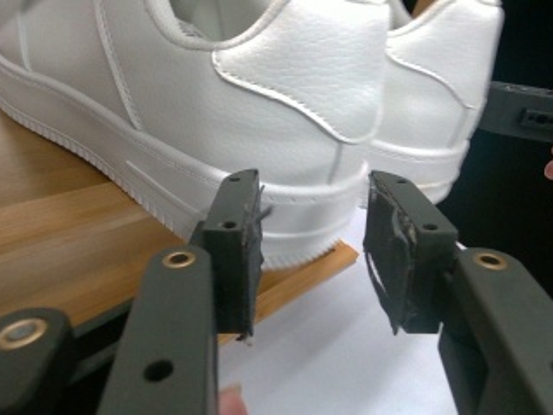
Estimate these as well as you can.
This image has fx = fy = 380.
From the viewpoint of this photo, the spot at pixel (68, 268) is 0.350 m away.
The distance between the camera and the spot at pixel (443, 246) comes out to 0.079 m.
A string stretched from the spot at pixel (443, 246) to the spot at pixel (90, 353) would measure 0.071 m.
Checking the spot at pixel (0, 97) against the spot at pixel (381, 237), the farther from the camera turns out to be the spot at pixel (0, 97).
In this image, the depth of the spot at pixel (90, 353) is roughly 0.065 m.
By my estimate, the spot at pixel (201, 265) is 0.071 m from the camera.
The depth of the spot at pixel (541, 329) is 0.055 m.
